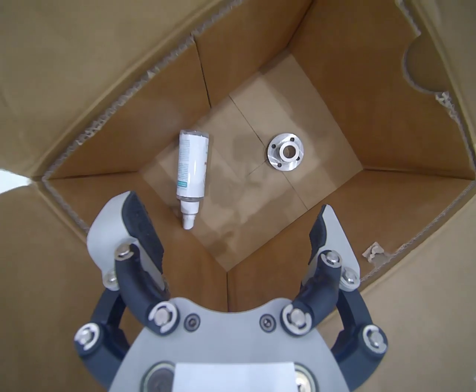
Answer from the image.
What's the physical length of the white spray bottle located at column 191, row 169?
about 0.141 m
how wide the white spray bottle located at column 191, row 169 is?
about 0.038 m
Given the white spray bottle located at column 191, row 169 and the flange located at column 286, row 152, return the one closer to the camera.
the white spray bottle
